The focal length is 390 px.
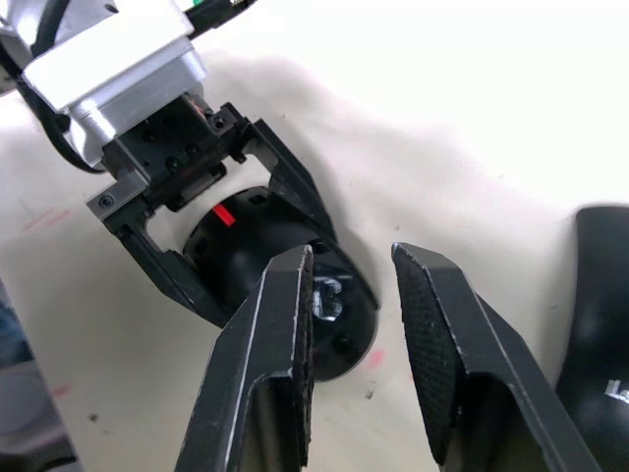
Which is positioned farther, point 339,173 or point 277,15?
point 277,15

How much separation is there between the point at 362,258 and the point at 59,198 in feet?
0.674

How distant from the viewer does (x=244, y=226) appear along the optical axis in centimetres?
18.4

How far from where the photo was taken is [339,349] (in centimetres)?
16.3

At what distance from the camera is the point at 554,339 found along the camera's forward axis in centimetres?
16.1

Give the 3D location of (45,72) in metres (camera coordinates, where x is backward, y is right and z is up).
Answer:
(-0.110, -0.077, 0.046)

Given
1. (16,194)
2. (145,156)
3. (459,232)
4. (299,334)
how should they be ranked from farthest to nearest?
(16,194) → (459,232) → (145,156) → (299,334)

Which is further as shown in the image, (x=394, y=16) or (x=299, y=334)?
(x=394, y=16)

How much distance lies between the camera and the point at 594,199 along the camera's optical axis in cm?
19.1

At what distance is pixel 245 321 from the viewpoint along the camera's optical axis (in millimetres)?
68

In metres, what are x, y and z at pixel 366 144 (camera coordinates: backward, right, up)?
(-0.232, 0.031, 0.053)

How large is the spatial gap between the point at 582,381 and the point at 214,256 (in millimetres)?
163

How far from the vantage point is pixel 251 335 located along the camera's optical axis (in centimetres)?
6.5

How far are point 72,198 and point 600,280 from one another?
0.985 ft

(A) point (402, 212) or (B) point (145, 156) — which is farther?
(A) point (402, 212)

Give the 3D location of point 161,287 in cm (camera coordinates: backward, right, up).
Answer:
(-17.0, -6.7, -2.4)

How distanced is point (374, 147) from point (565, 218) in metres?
0.107

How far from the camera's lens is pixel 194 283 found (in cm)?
17.2

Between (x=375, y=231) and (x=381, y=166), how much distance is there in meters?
0.043

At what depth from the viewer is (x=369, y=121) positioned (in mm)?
241

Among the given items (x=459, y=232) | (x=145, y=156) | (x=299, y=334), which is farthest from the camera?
(x=459, y=232)

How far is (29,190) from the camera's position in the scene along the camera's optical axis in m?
0.264

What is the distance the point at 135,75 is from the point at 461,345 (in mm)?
122
